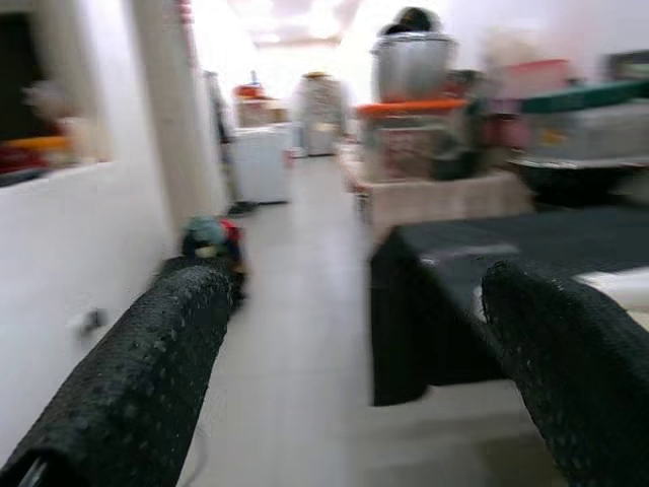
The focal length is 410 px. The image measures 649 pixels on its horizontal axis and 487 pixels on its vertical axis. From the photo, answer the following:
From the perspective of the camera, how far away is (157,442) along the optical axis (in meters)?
0.06

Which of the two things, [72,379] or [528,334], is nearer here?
[72,379]

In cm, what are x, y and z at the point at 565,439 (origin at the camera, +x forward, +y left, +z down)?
(7.1, -4.2, 3.5)

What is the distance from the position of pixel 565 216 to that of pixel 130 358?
104.6cm

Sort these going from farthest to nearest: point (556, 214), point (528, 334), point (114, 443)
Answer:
point (556, 214)
point (528, 334)
point (114, 443)

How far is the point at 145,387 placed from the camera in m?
0.06

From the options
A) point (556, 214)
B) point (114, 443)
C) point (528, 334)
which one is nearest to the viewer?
point (114, 443)

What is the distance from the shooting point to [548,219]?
0.93m

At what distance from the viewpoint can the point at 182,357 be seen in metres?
0.07

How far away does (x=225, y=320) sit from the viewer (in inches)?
3.89

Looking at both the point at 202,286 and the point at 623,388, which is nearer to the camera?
the point at 623,388

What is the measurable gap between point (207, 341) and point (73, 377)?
0.03 meters

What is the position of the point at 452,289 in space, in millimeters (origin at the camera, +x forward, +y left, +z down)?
(620, -190, 72)

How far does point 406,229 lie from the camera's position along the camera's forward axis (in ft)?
3.02

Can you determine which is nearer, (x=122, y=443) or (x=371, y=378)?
(x=122, y=443)

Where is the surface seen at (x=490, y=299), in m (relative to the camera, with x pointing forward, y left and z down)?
(0.099, -0.040, 0.014)

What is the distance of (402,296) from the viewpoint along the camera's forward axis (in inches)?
36.29

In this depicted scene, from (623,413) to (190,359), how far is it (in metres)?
0.07

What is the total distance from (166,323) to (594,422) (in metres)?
0.07

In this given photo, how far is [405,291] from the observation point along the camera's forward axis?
0.92 metres

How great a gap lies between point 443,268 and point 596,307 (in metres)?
0.65

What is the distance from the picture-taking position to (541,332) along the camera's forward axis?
79mm

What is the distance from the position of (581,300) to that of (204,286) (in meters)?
0.07
